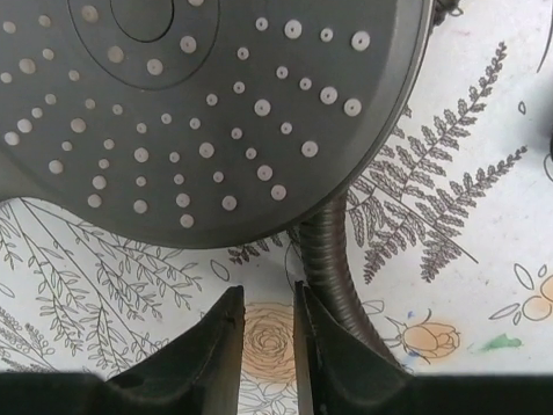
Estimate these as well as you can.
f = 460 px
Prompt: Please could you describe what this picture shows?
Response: A shower head and a ridged hose lie on a white surface printed with leaves and flowers, with two dark gripper fingers at the bottom of the view.

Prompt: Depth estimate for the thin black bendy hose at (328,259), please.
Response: roughly 133 millimetres

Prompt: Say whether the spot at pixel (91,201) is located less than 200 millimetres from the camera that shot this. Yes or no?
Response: yes

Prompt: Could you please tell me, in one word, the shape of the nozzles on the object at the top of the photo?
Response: Round

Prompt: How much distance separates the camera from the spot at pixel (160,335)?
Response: roughly 174 millimetres

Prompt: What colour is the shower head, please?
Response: The shower head is dark grey.

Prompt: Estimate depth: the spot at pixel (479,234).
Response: roughly 137 millimetres

